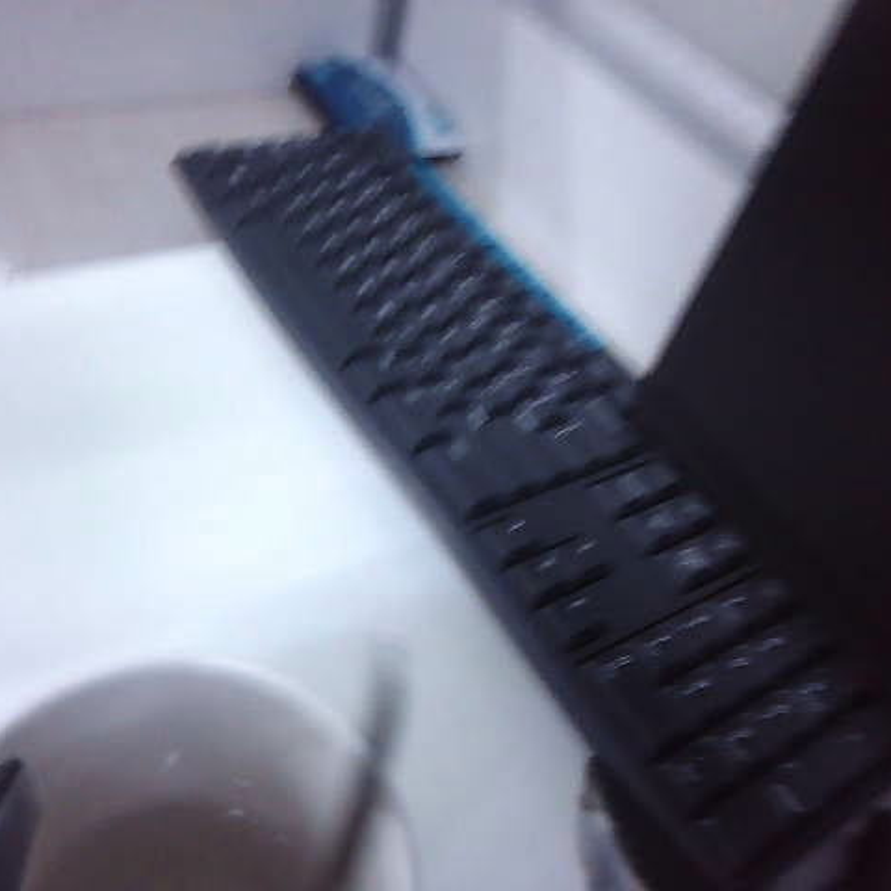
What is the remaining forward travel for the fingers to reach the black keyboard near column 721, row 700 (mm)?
139
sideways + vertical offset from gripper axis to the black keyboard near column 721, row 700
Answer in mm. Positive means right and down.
[119, 143]
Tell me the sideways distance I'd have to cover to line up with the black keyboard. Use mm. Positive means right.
119
